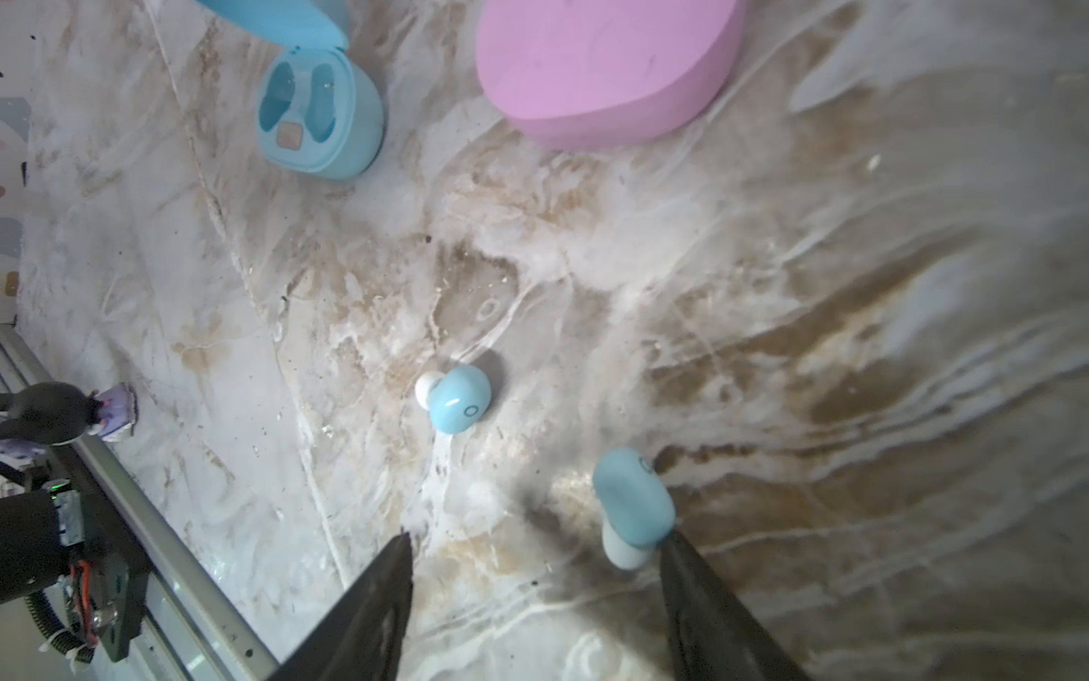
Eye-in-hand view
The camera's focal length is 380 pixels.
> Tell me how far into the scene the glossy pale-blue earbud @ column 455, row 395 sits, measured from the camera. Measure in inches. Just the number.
4.4
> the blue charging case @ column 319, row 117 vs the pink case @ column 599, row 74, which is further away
blue charging case
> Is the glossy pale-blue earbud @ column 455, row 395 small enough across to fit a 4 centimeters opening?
Yep.
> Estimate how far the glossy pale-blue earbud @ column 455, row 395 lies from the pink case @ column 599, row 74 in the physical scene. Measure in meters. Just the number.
0.083
